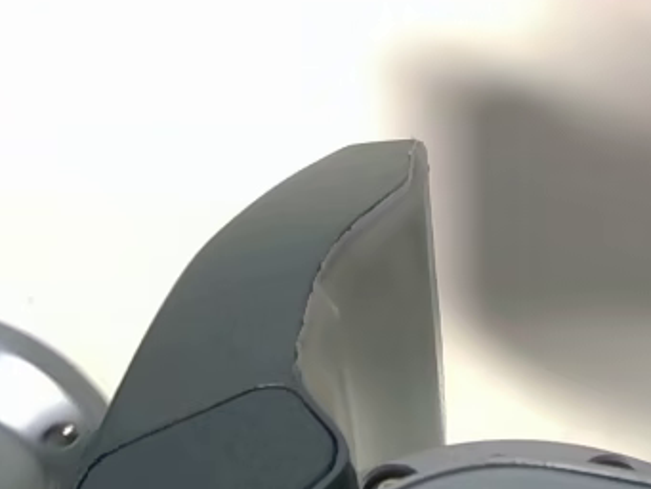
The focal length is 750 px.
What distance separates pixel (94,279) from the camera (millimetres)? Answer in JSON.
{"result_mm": 277}
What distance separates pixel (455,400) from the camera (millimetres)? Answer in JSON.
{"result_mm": 245}
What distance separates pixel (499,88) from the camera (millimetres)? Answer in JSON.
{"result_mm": 178}
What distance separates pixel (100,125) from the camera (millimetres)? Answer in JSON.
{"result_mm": 234}
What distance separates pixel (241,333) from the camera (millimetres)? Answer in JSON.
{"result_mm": 83}
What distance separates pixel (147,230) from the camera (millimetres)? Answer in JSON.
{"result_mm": 252}
